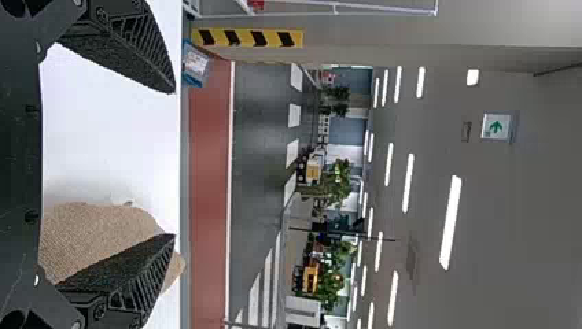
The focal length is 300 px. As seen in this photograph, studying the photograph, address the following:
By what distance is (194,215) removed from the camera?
7.916 ft

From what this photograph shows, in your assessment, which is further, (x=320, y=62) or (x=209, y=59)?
(x=320, y=62)

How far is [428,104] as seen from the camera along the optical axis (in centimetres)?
531.9

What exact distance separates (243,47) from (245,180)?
6.288 ft

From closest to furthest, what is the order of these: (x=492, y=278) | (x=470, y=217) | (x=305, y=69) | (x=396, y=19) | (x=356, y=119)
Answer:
(x=396, y=19)
(x=492, y=278)
(x=470, y=217)
(x=305, y=69)
(x=356, y=119)

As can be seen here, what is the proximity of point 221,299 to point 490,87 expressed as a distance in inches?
146.88

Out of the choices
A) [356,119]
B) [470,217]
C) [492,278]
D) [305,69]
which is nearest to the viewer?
[492,278]

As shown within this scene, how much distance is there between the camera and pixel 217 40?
2090mm

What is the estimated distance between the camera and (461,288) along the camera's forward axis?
137.04 inches

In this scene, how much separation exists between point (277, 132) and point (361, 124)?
935.1 cm

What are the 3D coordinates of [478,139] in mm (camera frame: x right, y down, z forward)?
(2137, -276, 3369)

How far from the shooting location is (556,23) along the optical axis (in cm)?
172.0

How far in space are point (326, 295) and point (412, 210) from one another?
17.721 feet

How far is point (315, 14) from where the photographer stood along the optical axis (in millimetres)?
1801

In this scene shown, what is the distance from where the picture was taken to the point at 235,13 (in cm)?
197.1

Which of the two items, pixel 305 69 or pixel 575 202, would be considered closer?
pixel 575 202

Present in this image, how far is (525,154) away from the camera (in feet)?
8.309

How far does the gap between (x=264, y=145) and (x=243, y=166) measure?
1.050 meters

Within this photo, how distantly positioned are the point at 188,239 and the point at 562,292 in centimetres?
270.7

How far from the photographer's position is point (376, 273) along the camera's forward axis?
8.350m

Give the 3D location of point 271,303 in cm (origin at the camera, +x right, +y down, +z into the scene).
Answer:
(-41.8, 292.6, 615.9)

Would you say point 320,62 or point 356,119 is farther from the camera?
point 356,119

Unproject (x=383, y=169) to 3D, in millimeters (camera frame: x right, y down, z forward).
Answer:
(2838, 186, 9130)
